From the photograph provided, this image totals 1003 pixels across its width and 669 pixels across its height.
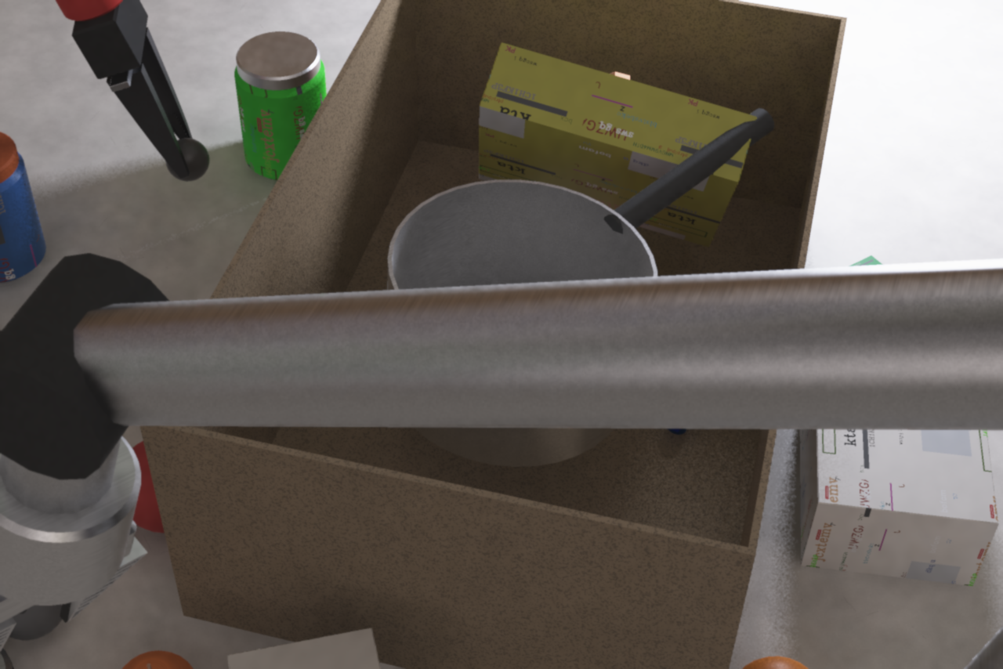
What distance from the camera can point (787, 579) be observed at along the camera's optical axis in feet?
3.800

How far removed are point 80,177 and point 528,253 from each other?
517 millimetres

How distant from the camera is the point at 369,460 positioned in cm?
123.0

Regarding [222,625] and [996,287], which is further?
[222,625]

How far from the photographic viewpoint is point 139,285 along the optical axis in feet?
1.998

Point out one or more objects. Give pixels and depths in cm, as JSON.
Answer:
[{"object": "jar", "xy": [277, 96], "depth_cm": 140.4}, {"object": "ball", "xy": [193, 159], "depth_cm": 135.7}]

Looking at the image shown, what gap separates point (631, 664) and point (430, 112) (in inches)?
26.59

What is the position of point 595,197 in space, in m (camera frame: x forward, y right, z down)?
(1.321, 0.083, -0.121)

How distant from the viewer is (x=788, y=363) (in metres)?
0.434

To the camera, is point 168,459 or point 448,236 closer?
point 168,459

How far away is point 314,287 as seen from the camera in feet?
4.174

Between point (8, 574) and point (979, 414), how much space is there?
432 mm

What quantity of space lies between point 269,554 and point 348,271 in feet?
1.282

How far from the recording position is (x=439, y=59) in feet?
4.758

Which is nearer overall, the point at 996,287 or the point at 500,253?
the point at 996,287

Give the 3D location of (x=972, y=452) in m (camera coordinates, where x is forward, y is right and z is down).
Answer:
(1.148, 0.361, 0.090)

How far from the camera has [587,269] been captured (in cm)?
120.7

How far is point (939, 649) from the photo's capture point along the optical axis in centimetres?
111.7
